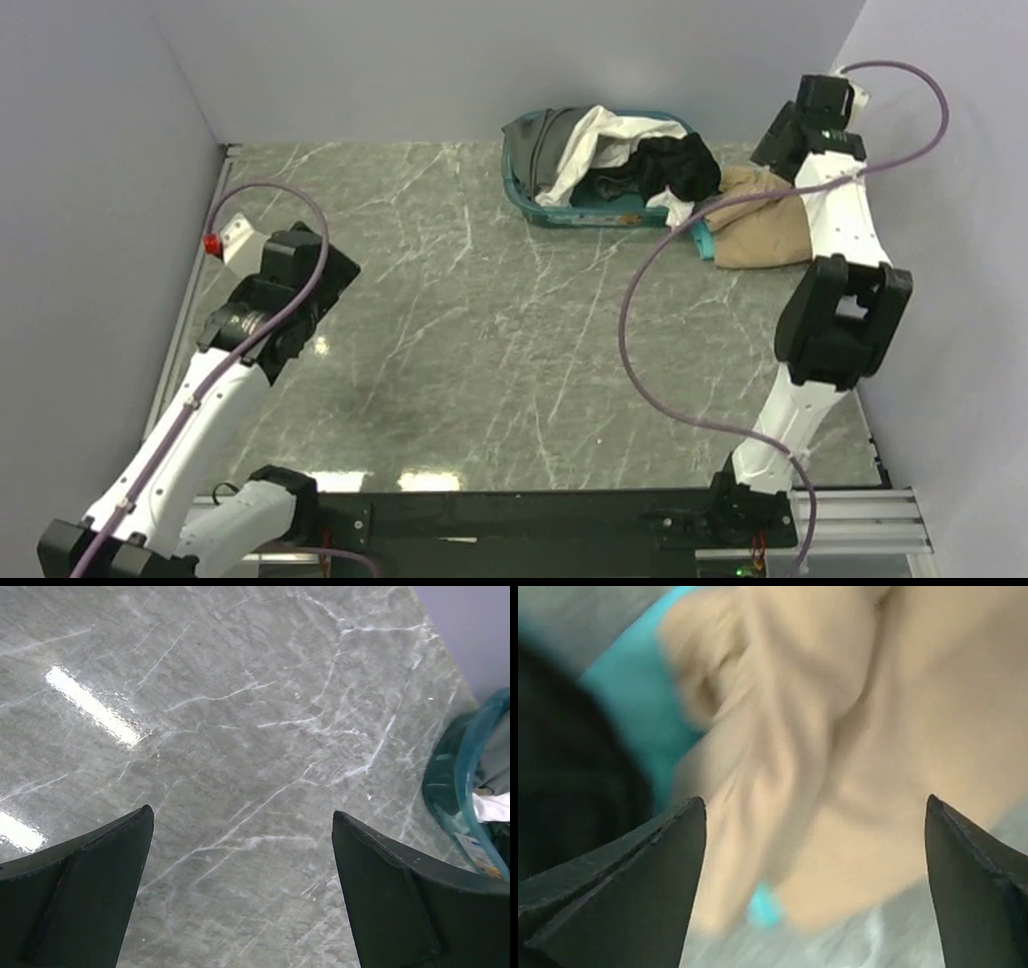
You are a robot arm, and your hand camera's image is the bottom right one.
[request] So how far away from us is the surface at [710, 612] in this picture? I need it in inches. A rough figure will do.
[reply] ~11 in
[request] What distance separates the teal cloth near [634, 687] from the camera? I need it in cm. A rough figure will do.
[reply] ~31 cm
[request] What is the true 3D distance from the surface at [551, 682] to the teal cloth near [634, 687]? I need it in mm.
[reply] ~62 mm
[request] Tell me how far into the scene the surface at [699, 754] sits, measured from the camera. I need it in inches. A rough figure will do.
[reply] ~11 in
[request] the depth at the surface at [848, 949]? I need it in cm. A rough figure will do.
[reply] ~34 cm
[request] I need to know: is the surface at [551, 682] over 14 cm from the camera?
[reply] yes
